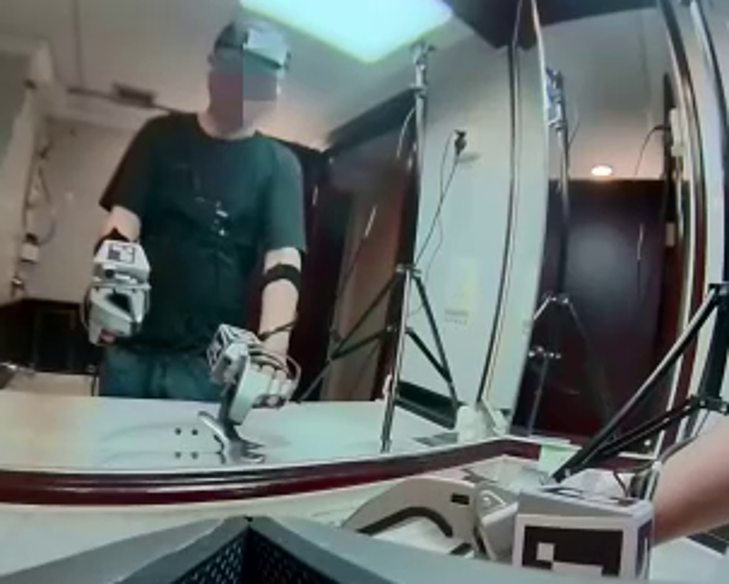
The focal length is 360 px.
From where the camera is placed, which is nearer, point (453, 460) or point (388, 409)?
point (453, 460)

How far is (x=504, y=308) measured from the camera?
1.042 metres

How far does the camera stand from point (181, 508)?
0.275 metres

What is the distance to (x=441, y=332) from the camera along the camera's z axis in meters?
1.169

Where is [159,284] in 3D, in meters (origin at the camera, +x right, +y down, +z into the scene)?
(-0.494, -0.027, 0.794)

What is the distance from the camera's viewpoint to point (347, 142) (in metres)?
2.162

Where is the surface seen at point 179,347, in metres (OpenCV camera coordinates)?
(-0.467, 0.138, 0.835)

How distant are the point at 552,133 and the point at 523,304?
1.562 feet

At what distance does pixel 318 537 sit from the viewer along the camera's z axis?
0.090 meters

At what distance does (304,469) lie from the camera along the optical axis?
14.58 inches

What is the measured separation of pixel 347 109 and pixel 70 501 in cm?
230.9

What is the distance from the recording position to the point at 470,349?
1.093 m

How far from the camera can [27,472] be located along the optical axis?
19.0 cm

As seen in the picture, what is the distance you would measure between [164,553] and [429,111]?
146.5cm

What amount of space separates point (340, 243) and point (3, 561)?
6.816 feet

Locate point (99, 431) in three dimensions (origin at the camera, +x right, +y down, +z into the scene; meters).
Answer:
(-0.513, 0.278, 0.555)

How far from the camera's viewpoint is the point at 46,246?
5.238ft

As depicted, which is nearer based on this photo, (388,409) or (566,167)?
(388,409)

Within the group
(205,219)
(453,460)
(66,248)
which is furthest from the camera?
(66,248)

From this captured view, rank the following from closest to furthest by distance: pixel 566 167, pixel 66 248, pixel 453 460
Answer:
pixel 453 460 < pixel 566 167 < pixel 66 248

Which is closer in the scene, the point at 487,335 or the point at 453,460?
the point at 453,460

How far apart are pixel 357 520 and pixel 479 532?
100 millimetres

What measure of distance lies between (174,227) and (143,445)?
20.85 inches
